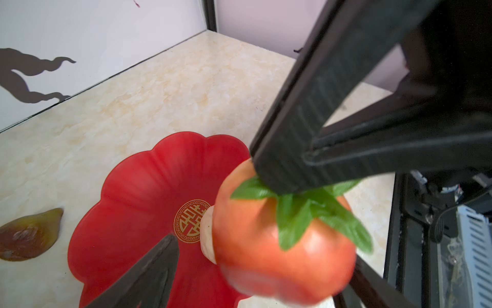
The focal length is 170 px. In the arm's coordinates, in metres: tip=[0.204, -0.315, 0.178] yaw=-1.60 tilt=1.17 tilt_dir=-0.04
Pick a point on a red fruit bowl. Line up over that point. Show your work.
Red fruit bowl: at (133, 199)
Spot straight below the gripper: (248, 245)
Error right in the image ≈ -0.169 m
Error up in the image ≈ 0.087 m
Image right, in the arm's axes = (cos(yaw), sin(yaw)) = (cos(-1.60), sin(-1.60)) = (-0.029, -1.000)
Image up, in the arm's axes = (-sin(yaw), cos(yaw)) = (1.000, -0.029)
Move = error right × image right + error up × image up = -0.169 × (-0.029, -1.000) + 0.087 × (1.000, -0.029) = (0.092, 0.166) m
New position = tip + move = (0.204, -0.315) + (0.092, 0.166) = (0.296, -0.149) m
Length of the move = √(0.092² + 0.166²) = 0.190 m
Lined up before moving (within 0.02 m)? 0.190 ≥ 0.02, so no
